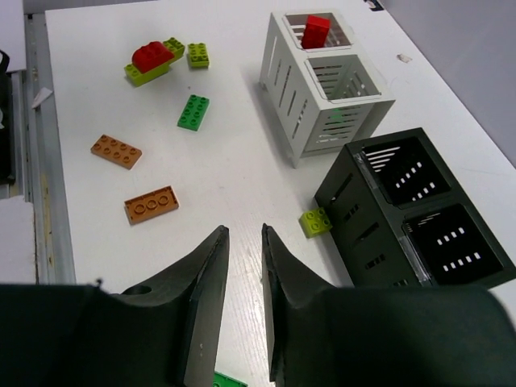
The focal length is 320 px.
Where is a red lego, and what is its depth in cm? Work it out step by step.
Position in the image: (318, 26)
Endpoints: (304, 30), (326, 36)
Size in the image = √((326 - 304)² + (36 - 30)²) = 23 px
Physical size ≈ 3.1 cm
Depth = focal length · physical size / size in the image = 320 · 3.1 / 23 = 43.1 cm
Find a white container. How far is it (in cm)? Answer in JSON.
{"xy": [323, 113], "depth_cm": 37.8}
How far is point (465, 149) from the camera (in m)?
0.546
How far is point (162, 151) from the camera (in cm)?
46.9
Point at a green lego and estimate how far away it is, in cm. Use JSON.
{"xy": [192, 114], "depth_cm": 49.6}
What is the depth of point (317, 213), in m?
0.432
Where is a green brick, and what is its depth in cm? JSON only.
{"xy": [197, 52], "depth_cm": 54.7}
